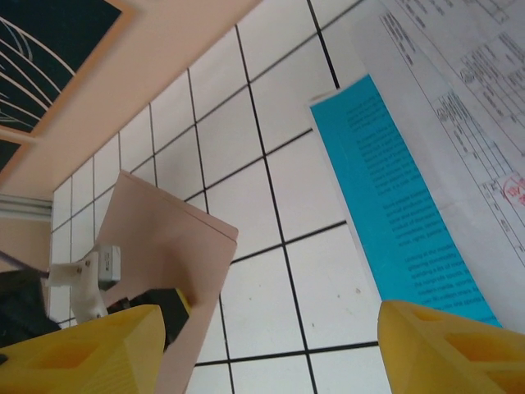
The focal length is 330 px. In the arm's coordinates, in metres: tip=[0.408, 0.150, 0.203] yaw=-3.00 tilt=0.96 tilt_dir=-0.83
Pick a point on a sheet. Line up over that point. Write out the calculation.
Sheet: at (477, 188)
Going straight down, the gripper lands at: (432, 301)
Gap right in the image ≈ 0.040 m
Gap up in the image ≈ 0.075 m
Image right, in the arm's axes = (cos(yaw), sin(yaw)) = (cos(-3.00), sin(-3.00)) = (-0.990, -0.141)
Image up, in the arm's axes = (-sin(yaw), cos(yaw)) = (0.141, -0.990)
Move = gap right · image right + gap up · image up = 0.040 · (-0.990, -0.141) + 0.075 · (0.141, -0.990) = (-0.029, -0.080) m
New position = tip + move = (0.408, 0.150) + (-0.029, -0.080) = (0.379, 0.070) m
Distance to move = √((-0.029)² + (-0.080)²) = 0.085 m
Lined up to begin with (within 0.02 m)? 0.085 ≥ 0.02, so no
